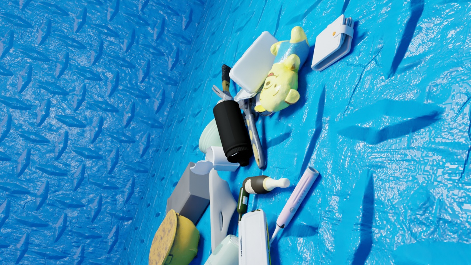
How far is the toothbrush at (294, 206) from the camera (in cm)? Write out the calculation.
Edge pixels: (314, 168), (269, 242)
Physical size across the view ~ 18.2 cm
Size in the image = sqrt((314 - 269)**2 + (242 - 168)**2) = 87 px
Focal length ~ 340 px
Depth = focal length * physical size / size in the image = 340 * 18.2 / 87 = 71.1 cm
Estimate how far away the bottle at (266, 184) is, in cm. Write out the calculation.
Edge pixels: (242, 185), (289, 183)
Physical size across the view ~ 11.5 cm
Size in the image = sqrt((289 - 242)**2 + (185 - 183)**2) = 47 px
Depth = focal length * physical size / size in the image = 340 * 11.5 / 47 = 83.2 cm
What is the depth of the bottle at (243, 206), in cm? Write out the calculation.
Edge pixels: (244, 188), (238, 221)
Physical size across the view ~ 9.2 cm
Size in the image = sqrt((244 - 238)**2 + (221 - 188)**2) = 34 px
Depth = focal length * physical size / size in the image = 340 * 9.2 / 34 = 92.0 cm
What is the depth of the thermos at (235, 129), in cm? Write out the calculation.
Edge pixels: (224, 100), (242, 166)
Physical size across the view ~ 20.7 cm
Size in the image = sqrt((242 - 224)**2 + (166 - 100)**2) = 68 px
Depth = focal length * physical size / size in the image = 340 * 20.7 / 68 = 103.5 cm
